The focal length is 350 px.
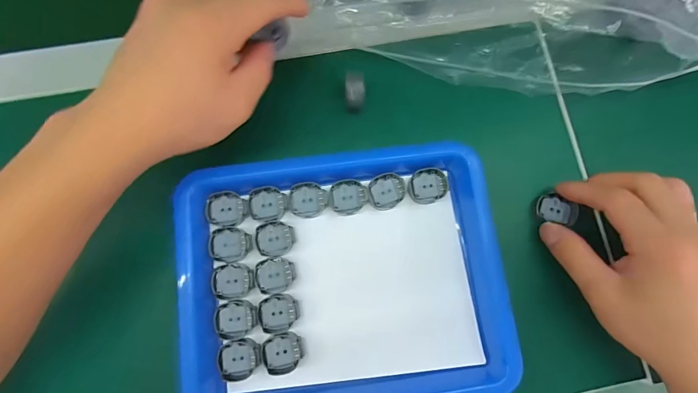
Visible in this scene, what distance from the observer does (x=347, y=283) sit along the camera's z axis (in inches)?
9.98

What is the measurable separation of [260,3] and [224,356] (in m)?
0.220

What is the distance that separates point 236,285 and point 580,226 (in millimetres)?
273

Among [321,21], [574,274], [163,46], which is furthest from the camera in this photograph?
[321,21]

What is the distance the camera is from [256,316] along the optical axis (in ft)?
0.787

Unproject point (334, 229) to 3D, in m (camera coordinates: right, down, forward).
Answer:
(-0.011, 0.025, 0.257)

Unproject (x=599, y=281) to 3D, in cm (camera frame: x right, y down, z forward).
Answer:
(16.0, 5.4, 22.1)

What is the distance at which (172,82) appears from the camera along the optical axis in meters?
0.171

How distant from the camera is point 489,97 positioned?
32.0cm

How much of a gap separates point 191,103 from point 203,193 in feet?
0.271

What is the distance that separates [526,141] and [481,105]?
0.052 meters

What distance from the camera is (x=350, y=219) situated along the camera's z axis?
25.9 centimetres

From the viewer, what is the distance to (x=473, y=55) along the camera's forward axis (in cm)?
28.4

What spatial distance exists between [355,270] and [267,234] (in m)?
0.069

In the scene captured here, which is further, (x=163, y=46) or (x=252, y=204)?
(x=252, y=204)

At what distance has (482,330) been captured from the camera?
0.816 feet

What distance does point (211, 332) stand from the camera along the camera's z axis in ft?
0.770

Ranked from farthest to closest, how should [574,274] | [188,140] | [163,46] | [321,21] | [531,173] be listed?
[531,173]
[321,21]
[574,274]
[188,140]
[163,46]

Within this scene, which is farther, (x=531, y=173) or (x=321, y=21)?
(x=531, y=173)

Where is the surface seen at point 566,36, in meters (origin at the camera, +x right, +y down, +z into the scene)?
(0.183, -0.135, 0.292)

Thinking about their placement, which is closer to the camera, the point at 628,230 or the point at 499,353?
the point at 628,230

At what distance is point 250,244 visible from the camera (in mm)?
250

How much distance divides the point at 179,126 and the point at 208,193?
0.074 meters
